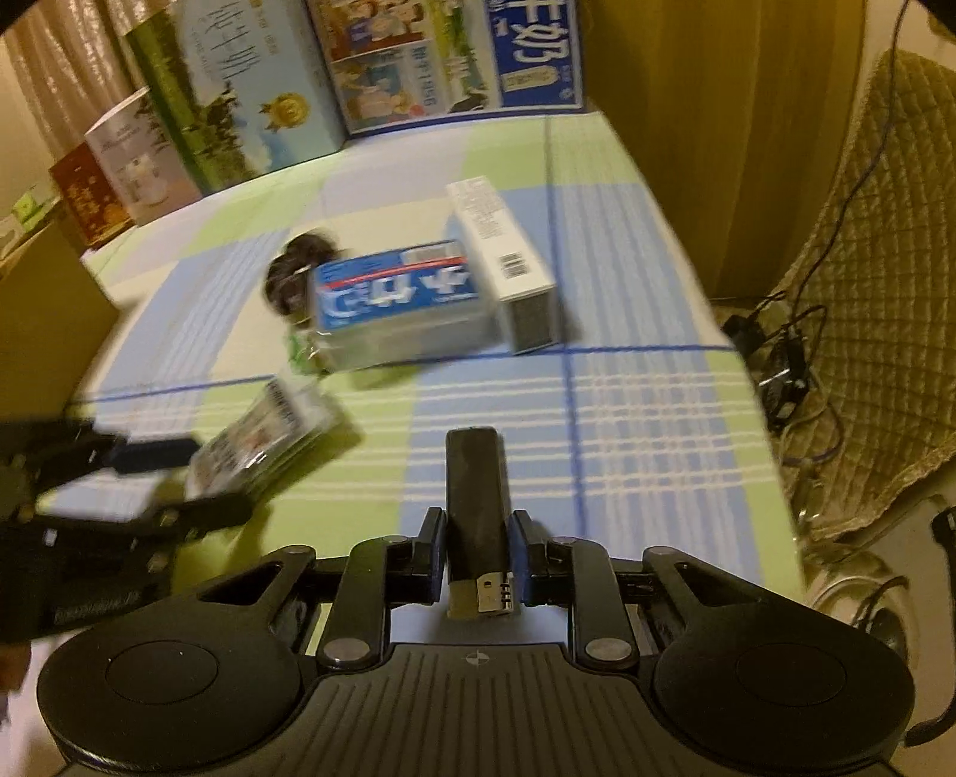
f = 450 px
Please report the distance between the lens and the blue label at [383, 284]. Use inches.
Somewhere near 8.3 in.
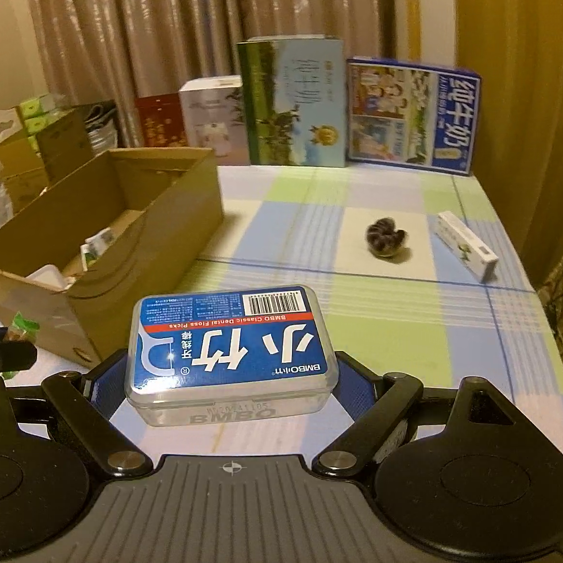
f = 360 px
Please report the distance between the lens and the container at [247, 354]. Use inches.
Somewhere near 4.9 in.
